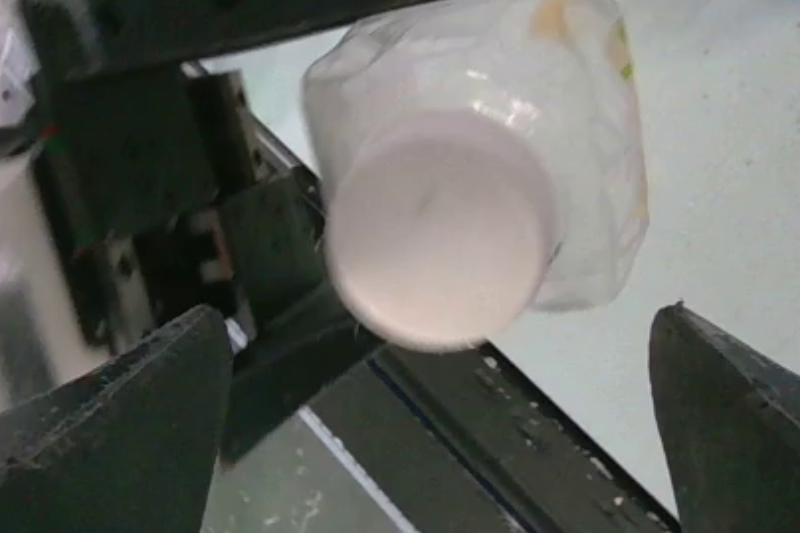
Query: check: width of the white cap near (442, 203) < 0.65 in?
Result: No.
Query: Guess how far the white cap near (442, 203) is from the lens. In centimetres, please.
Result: 14.6 cm.
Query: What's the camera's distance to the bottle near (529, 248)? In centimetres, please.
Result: 14.6 cm.
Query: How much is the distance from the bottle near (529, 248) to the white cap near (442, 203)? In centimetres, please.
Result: 1.7 cm.
